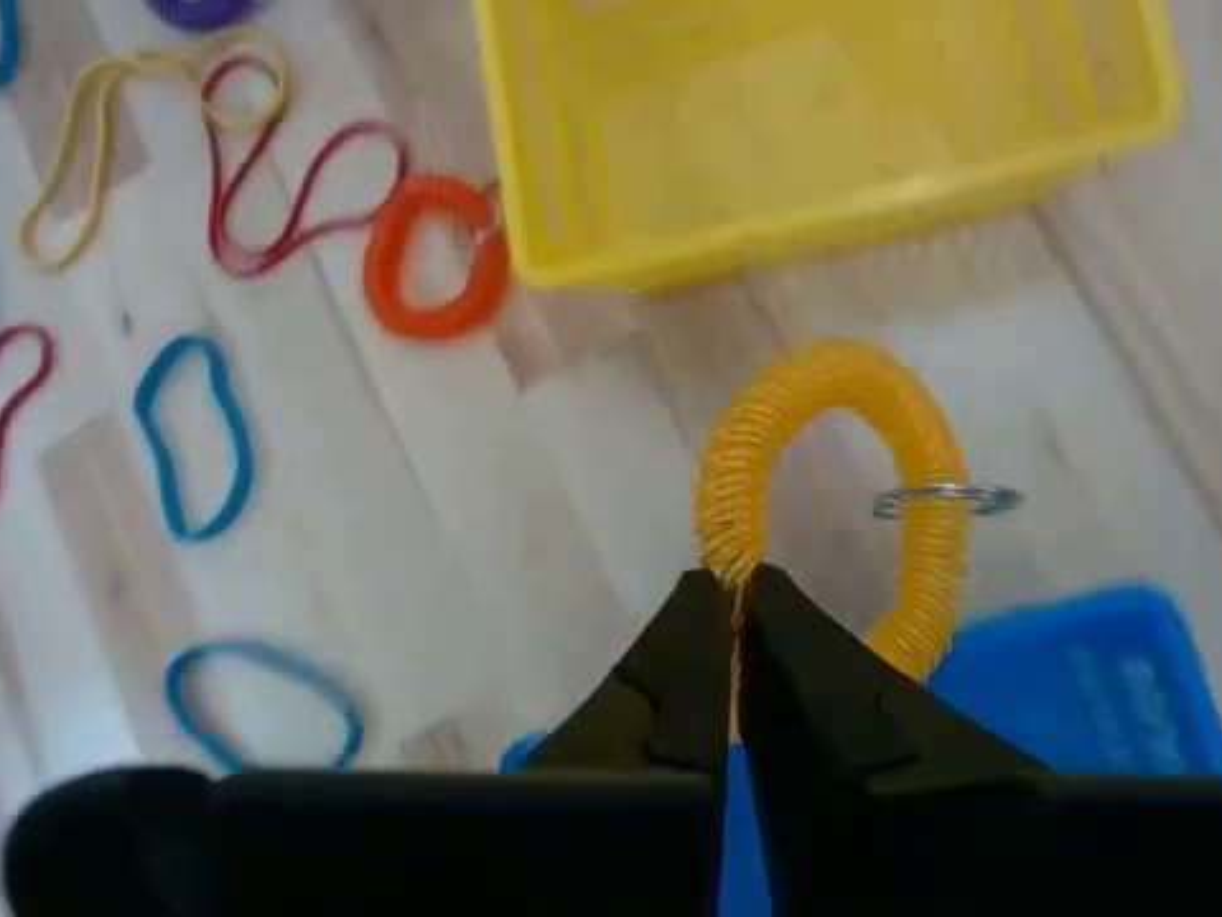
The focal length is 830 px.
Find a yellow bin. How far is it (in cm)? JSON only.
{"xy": [737, 131], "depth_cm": 25.2}
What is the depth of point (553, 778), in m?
0.04
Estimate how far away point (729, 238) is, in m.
0.19
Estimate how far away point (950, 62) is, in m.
0.24
